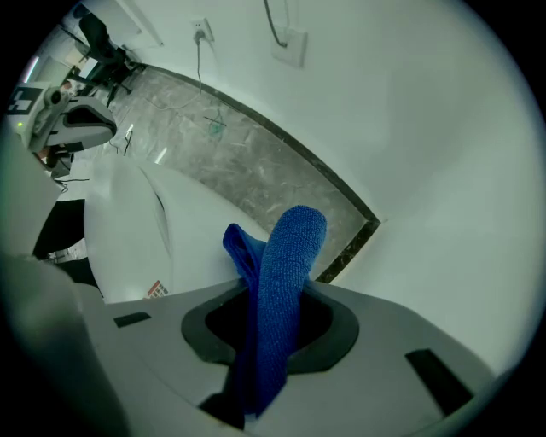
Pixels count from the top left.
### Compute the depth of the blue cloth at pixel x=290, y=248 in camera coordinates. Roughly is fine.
Roughly 9 cm

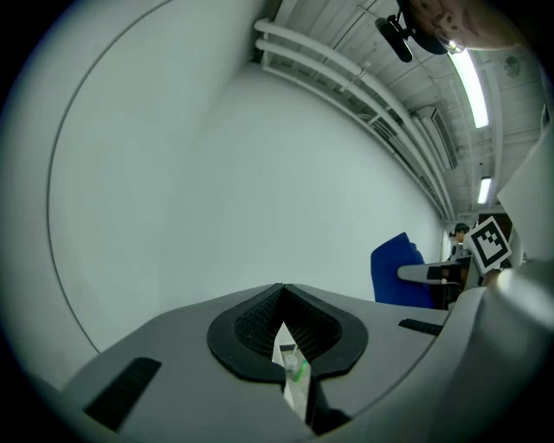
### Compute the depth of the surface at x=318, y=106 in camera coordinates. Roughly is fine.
Roughly 131 cm

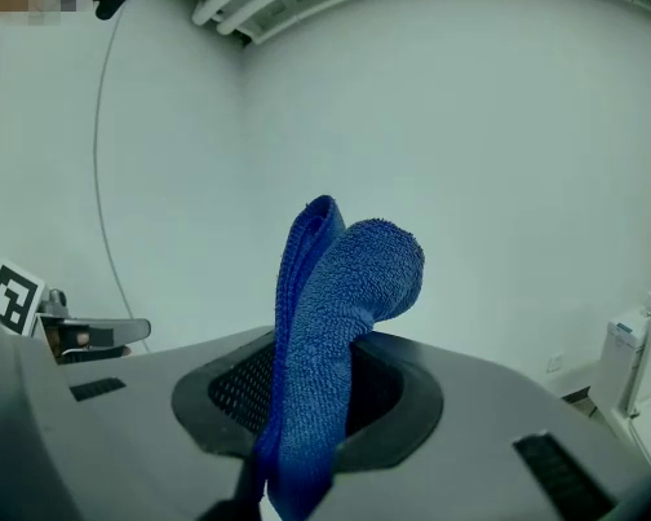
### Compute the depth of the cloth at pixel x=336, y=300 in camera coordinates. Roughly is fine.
Roughly 9 cm

